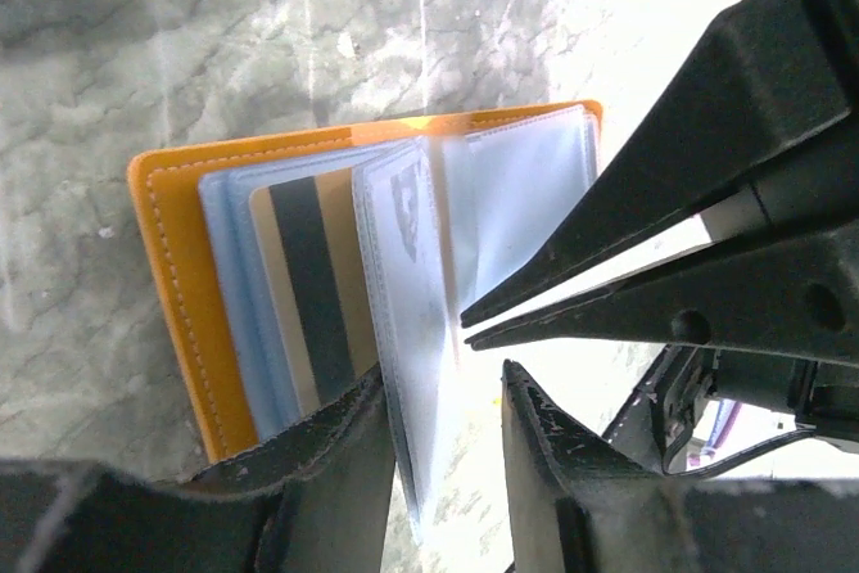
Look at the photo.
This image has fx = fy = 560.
remaining stroke from the jaw tips to the orange cover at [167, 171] ... 7 mm
the orange cover side relative to gripper (left/right) ... left
